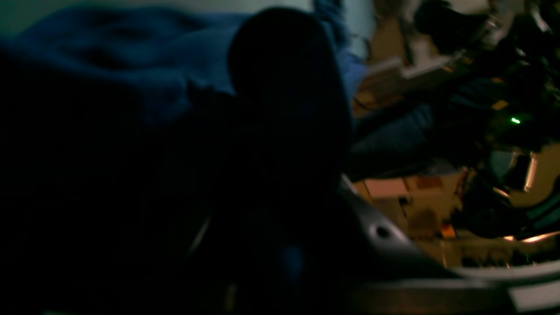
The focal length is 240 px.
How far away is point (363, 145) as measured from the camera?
0.849 metres
